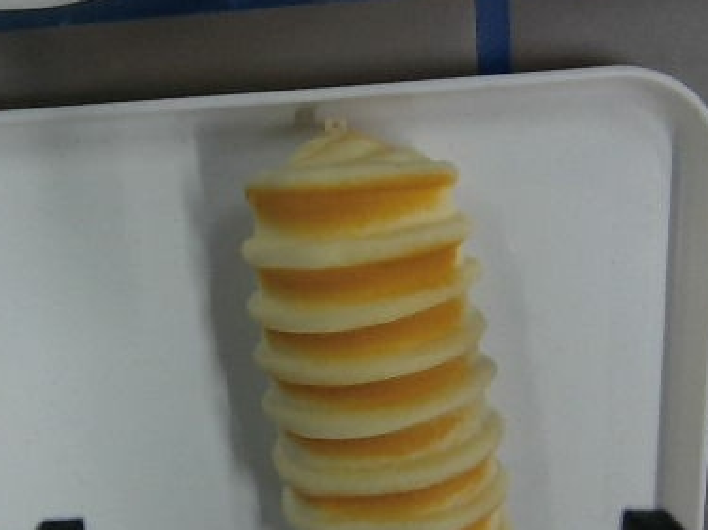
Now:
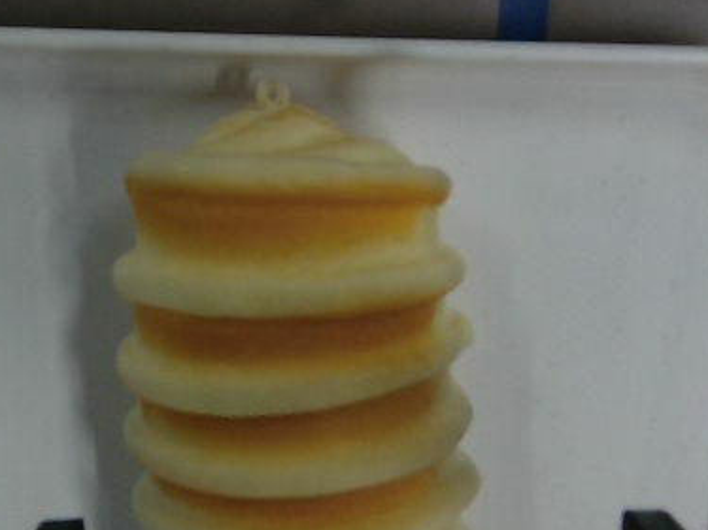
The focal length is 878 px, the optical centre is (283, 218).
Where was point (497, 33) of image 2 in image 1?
[477, 69]
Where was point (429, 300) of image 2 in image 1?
[452, 246]
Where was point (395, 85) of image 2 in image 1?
[412, 110]
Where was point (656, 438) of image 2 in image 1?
[616, 335]
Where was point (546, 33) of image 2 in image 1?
[510, 66]
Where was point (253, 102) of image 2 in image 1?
[323, 131]
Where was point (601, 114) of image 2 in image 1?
[552, 115]
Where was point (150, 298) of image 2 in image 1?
[274, 263]
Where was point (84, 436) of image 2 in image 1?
[218, 373]
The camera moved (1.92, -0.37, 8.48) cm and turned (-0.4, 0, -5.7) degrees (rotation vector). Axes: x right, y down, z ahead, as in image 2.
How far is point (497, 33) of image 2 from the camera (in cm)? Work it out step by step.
Same point in image 1: (477, 69)
Lens distortion: small
Corrected for the turn = (477, 69) rotated by (0.4, 0, 5.7) degrees = (491, 83)
Parallax in y = 83 − 33 = 50 px
Pixels from centre = 83 − 218 = -135 px
Depth = (focal length × move down − pixels from centre × move ahead) ÷ parallax = (878 × (-0.37) − (-135) × 8.48) ÷ 50 = (-324.86 − (-1144.8)) ÷ 50 = 819.94 ÷ 50 = 16.4 cm
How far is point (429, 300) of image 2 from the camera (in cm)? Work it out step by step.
Same point in image 1: (452, 246)
Lens distortion: small
Corrected for the turn = (452, 246) rotated by (0.4, 0, 5.7) degrees = (449, 257)
Parallax in y = 257 − 300 = -43 px
Pixels from centre = 257 − 218 = 39 px
Depth = (focal length × move down − pixels from centre × move ahead) ÷ parallax = (878 × (-0.37) − 39 × 8.48) ÷ (-43) = (-324.86 − 330.72) ÷ (-43) = -655.58 ÷ (-43) = 15.2 cm
